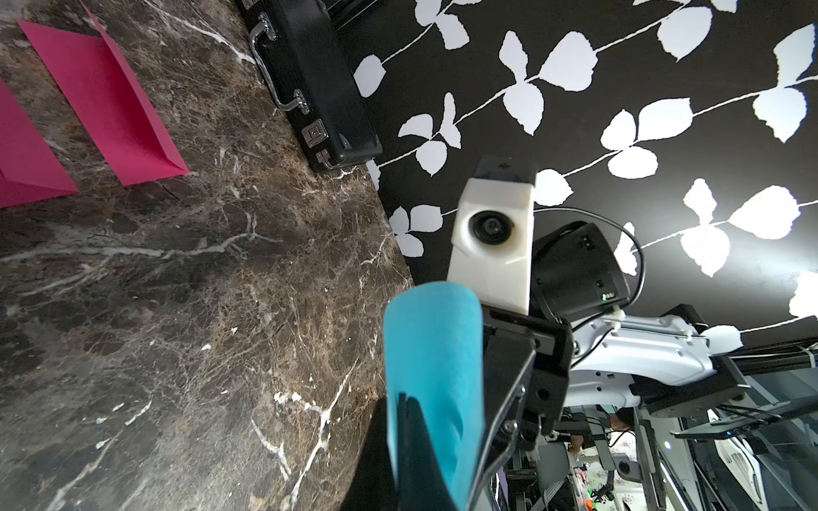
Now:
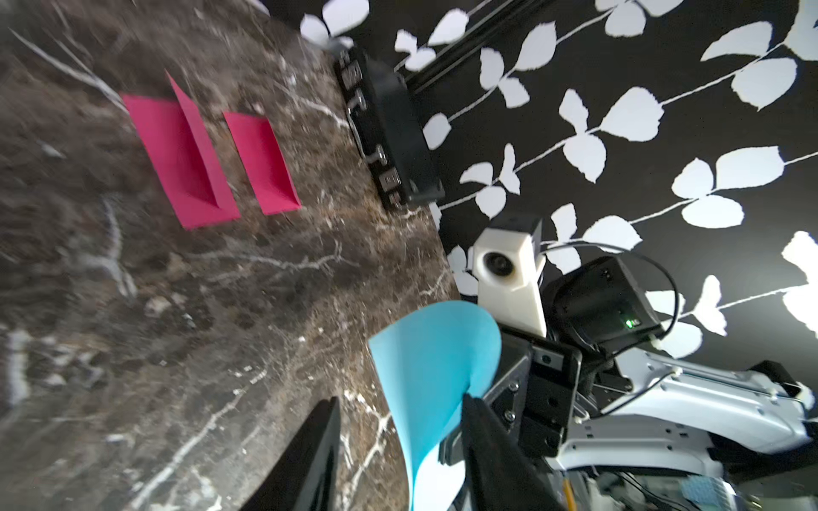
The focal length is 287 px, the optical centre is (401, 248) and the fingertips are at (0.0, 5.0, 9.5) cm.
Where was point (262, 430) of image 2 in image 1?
[153, 480]
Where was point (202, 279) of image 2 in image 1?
[8, 295]
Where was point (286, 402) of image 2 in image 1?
[189, 433]
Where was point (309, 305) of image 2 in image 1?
[213, 301]
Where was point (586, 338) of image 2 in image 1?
[555, 311]
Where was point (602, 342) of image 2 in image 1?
[569, 314]
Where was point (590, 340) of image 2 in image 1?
[559, 313]
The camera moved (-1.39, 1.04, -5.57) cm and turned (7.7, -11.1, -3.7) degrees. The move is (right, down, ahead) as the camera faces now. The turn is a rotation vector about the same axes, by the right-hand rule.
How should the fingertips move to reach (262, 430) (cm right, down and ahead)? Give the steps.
In image 1: (153, 480)
Lens distortion: small
Corrected for the turn = (153, 480) rotated by (-7.7, 11.1, 3.7) degrees = (202, 495)
Parallax in y = 495 - 430 = 65 px
Pixels from centre = 495 - 248 = 247 px
Depth = (focal length × move down - pixels from centre × move ahead) / parallax = (287 × 1.04 - 247 × (-5.57)) / 65 = (298.48 - (-1375.79)) / 65 = 1674.27 / 65 = 25.8 cm
Right of the camera ≈ -12.5 cm
Down from the camera ≈ 15.4 cm
Offset = (right, down, depth) - fingertips = (-12.5, 15.4, 25.8) - (0.0, 5.0, 9.5) = (-12.5, 10.4, 16.3) cm
Between the fingers? no
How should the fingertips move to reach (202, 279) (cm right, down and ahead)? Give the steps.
In image 1: (8, 295)
Lens distortion: small
Corrected for the turn = (8, 295) rotated by (-7.7, 11.1, 3.7) degrees = (127, 302)
Parallax in x = 127 - 202 = -75 px
Pixels from centre = 127 - 401 = -274 px
Depth = (focal length × move right - pixels from centre × move ahead) / parallax = (287 × (-1.39) - (-274) × (-5.57)) / (-75) = (-398.93 - 1526.18) / (-75) = -1925.11 / (-75) = 25.7 cm
Right of the camera ≈ -17.9 cm
Down from the camera ≈ 2.6 cm
Offset = (right, down, depth) - fingertips = (-17.9, 2.6, 25.7) - (0.0, 5.0, 9.5) = (-17.9, -2.4, 16.2) cm
Between the fingers? no
